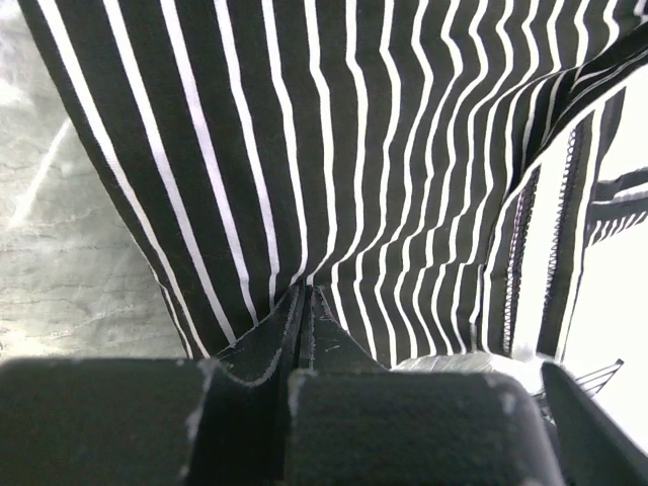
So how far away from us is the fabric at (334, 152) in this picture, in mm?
124

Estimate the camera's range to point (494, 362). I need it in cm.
31.6

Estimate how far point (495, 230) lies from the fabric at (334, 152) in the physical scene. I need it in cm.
9.1

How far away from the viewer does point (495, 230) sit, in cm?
17.4

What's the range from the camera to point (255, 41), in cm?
9.7

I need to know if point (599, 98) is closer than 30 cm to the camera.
yes

